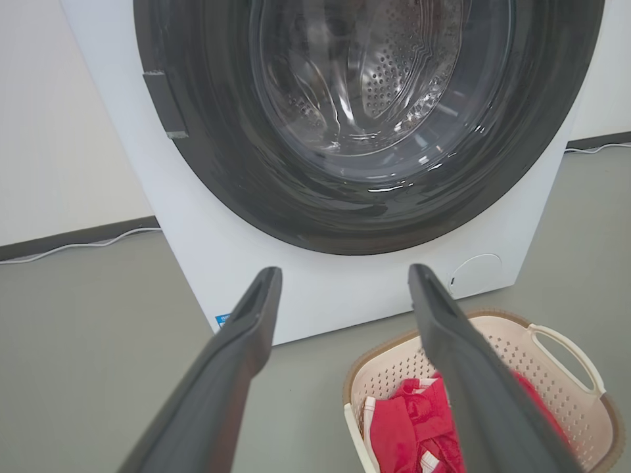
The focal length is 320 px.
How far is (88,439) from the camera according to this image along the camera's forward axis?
459mm

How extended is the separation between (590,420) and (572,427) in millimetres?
29

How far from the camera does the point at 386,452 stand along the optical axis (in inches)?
15.65

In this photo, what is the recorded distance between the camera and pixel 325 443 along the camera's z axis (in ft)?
1.444

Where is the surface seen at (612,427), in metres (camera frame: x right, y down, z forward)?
(0.326, 0.212, 0.298)

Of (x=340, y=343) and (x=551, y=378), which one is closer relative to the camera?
(x=551, y=378)

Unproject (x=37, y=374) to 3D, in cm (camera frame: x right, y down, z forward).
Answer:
(-46.1, 22.8, 54.6)

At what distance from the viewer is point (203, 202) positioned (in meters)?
0.378

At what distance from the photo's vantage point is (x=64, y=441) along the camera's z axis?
0.459 m

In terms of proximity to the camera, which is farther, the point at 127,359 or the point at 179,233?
the point at 127,359

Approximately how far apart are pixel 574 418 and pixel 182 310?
2.177 feet

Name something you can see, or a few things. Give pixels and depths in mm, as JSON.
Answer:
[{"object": "basket", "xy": [542, 387], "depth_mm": 389}]

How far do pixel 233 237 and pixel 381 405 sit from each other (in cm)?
31.1

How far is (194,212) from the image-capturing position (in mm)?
384

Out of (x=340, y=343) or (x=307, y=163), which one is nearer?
(x=307, y=163)

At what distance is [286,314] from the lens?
518 millimetres

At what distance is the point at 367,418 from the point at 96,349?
0.484 meters

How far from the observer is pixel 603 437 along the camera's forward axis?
0.305 m
